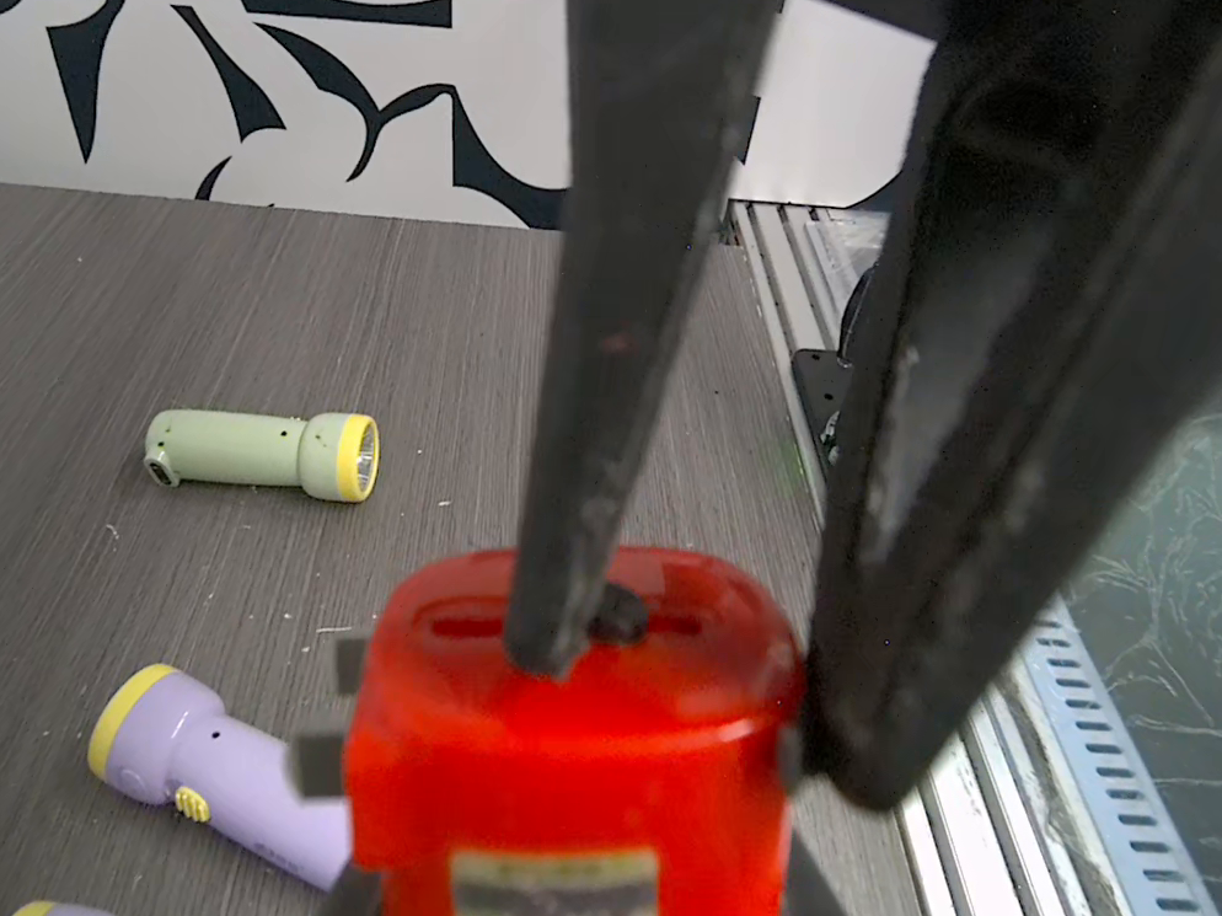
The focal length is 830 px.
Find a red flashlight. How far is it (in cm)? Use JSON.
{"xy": [569, 818], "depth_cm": 5.9}
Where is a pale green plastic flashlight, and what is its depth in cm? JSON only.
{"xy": [315, 454], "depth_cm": 45.4}
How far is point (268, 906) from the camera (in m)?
0.324
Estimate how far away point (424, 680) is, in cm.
6.5
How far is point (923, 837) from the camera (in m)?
0.369
